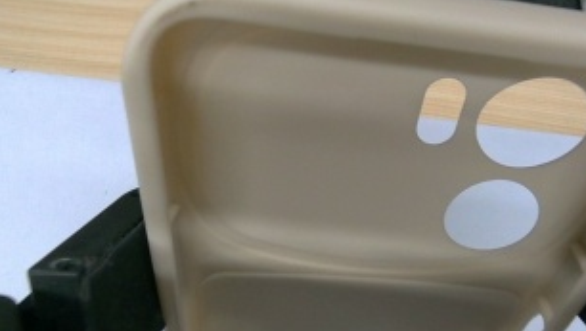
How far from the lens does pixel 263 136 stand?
0.066 m

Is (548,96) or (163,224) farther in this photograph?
(548,96)

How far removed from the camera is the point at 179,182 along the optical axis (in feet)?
0.233

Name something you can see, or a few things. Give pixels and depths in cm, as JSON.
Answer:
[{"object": "beige phone case", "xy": [341, 224], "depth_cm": 7.5}]

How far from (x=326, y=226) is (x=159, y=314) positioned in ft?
0.118

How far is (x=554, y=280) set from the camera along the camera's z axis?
76 millimetres

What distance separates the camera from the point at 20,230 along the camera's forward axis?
0.678 ft

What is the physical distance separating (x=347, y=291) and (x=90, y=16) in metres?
0.291

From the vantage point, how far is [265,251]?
79mm

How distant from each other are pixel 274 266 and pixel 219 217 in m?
0.015

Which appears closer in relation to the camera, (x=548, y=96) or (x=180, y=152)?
(x=180, y=152)

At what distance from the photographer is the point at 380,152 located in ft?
0.216

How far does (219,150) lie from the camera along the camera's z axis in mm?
68

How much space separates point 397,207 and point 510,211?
0.151 meters

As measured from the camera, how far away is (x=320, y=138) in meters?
0.065

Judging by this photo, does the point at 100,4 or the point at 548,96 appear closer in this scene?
the point at 548,96

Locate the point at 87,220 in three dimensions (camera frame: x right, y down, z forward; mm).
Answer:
(-98, 27, 207)

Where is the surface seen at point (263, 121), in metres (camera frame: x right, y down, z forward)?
(-0.004, -0.007, 0.065)
